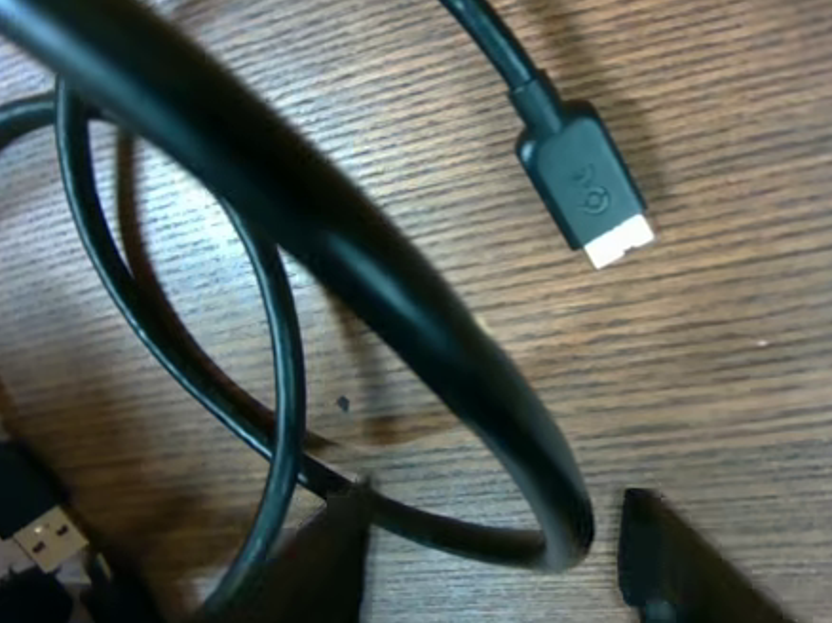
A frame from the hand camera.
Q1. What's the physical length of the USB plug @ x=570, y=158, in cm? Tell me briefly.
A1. In real life, the USB plug @ x=570, y=158 is about 3.3 centimetres long.

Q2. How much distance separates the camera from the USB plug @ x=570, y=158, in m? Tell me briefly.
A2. The distance between the lens and the USB plug @ x=570, y=158 is 0.104 metres.

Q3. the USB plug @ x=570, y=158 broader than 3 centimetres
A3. no

